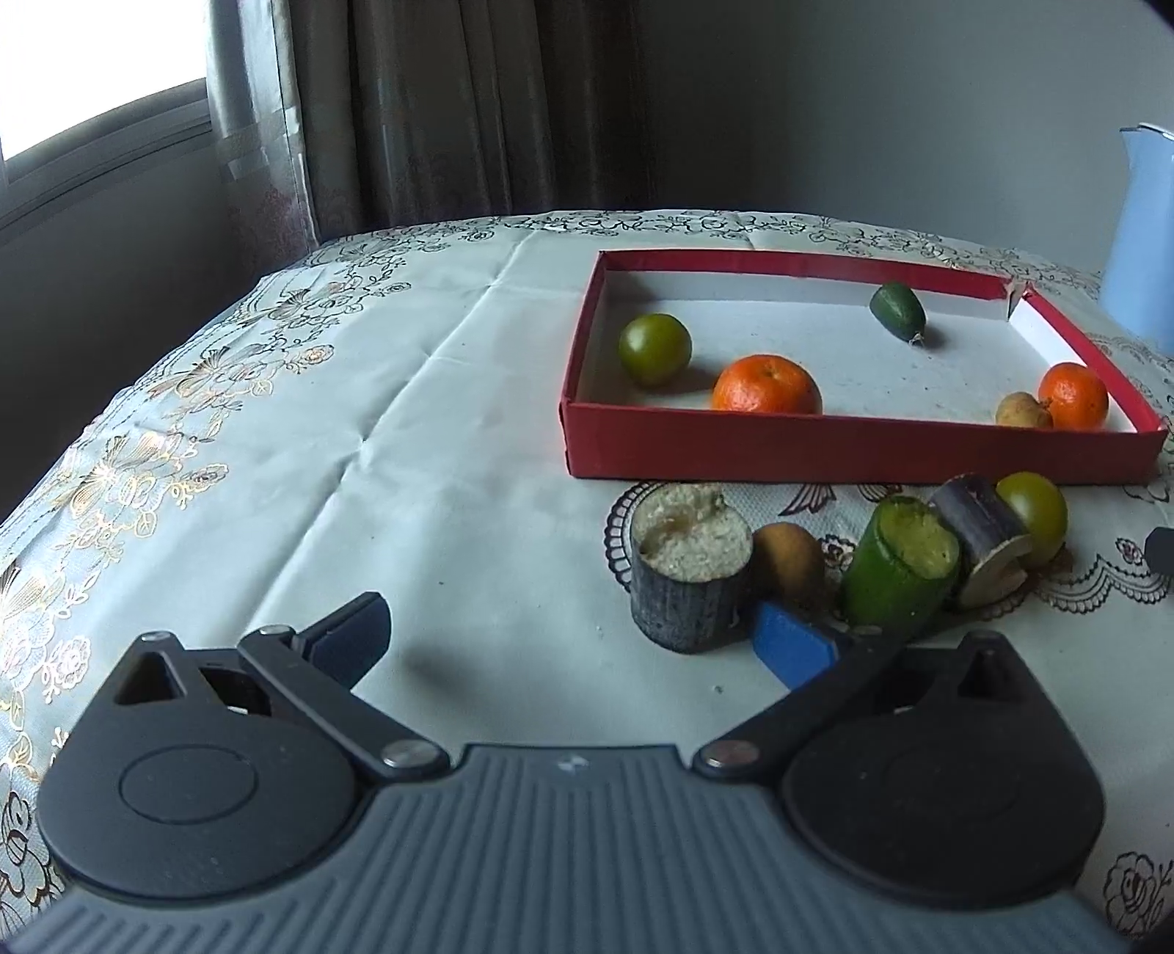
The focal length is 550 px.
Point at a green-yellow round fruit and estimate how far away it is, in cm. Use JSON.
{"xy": [654, 348], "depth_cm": 23.9}
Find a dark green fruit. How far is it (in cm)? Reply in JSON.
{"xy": [897, 310], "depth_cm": 27.3}
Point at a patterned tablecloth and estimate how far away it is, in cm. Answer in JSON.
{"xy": [330, 441], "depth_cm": 24.4}
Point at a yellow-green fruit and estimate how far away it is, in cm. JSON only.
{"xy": [1034, 514], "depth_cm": 13.8}
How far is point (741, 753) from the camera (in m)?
0.060
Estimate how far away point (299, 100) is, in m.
0.494
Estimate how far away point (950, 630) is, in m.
0.138
